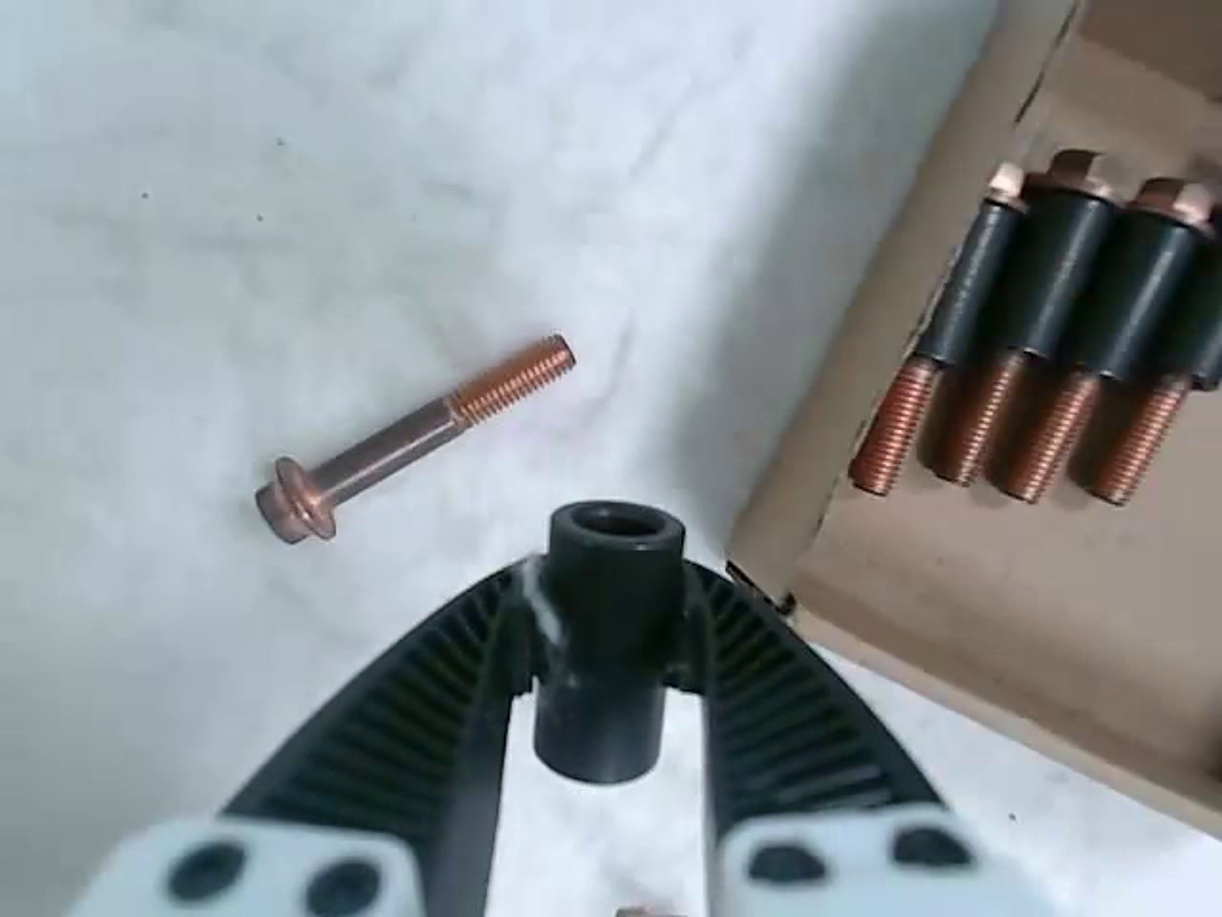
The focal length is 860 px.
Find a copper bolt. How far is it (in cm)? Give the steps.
Pixel: (1127, 463)
Edges: (1105, 501), (1177, 375)
Size in pixels = sqrt((1177 - 1105)**2 + (501 - 375)**2) = 145 px
True size ~ 3.0 cm
Distance = focal length * true size / size in pixels = 860 * 3.0 / 145 = 17.8 cm
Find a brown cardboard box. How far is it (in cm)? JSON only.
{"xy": [1058, 619], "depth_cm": 20.2}
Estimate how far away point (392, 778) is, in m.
0.09
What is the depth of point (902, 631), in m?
0.20
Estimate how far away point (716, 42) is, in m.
0.19
